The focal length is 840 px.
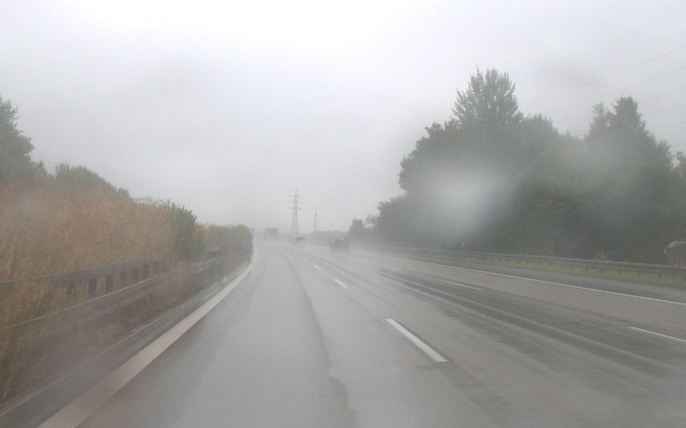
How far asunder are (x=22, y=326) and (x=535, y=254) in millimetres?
57891

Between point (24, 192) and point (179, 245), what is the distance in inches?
384

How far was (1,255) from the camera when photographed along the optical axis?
12.0 metres

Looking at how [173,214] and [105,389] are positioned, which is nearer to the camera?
[105,389]

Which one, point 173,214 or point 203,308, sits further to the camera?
point 173,214

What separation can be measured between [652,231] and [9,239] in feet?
172

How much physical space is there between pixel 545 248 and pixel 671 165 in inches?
412

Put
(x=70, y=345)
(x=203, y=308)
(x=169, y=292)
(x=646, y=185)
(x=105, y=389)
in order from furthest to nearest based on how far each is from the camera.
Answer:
1. (x=646, y=185)
2. (x=203, y=308)
3. (x=169, y=292)
4. (x=70, y=345)
5. (x=105, y=389)

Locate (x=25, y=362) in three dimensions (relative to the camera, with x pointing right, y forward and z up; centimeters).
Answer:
(-289, 752, -129)

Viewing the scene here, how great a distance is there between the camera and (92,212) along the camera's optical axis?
13.7m

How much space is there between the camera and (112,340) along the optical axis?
433 inches

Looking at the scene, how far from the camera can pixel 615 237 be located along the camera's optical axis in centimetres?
5647

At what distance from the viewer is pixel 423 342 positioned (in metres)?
12.6

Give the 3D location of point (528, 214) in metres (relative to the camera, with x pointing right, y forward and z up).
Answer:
(13.96, 64.05, -0.02)

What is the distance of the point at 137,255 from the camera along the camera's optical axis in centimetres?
1700

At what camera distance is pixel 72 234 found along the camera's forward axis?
40.2ft

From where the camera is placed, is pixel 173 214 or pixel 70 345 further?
pixel 173 214

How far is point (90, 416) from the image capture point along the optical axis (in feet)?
23.3

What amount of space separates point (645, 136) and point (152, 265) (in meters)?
47.5

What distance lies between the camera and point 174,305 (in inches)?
682

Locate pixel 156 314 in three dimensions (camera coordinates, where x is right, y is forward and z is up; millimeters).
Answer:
(-3408, 15245, -1755)

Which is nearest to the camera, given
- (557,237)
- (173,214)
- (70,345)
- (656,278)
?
(70,345)

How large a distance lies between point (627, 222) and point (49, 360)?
50621 millimetres
